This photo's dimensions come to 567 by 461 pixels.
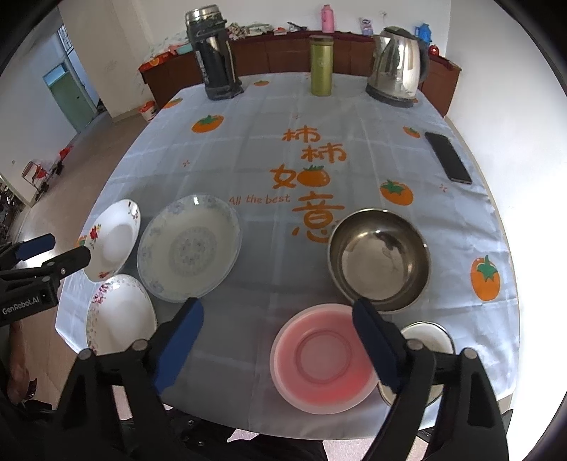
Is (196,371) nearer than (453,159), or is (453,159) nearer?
(196,371)

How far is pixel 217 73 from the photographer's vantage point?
0.476 meters

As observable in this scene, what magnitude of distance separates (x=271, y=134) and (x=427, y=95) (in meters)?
2.327

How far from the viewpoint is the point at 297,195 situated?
0.341 metres

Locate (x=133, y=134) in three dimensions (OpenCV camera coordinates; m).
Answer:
(-2.005, -1.516, 2.263)

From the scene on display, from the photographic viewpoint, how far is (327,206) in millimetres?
326

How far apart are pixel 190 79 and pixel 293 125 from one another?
94.00 inches

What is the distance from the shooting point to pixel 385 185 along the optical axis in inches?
13.17

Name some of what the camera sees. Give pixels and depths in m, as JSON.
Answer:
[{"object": "translucent pink plastic bowl", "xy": [319, 358], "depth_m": 0.230}]

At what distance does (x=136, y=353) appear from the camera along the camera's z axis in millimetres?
64

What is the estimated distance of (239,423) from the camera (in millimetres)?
198

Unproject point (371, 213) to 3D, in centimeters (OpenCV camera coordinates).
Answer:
(11.7, -3.6, 24.8)

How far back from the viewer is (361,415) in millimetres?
187

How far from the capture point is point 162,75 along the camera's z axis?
1743mm

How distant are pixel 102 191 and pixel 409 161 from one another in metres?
0.755

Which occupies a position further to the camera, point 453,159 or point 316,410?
point 453,159

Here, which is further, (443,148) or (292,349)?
(443,148)

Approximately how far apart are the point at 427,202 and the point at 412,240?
5.62 inches
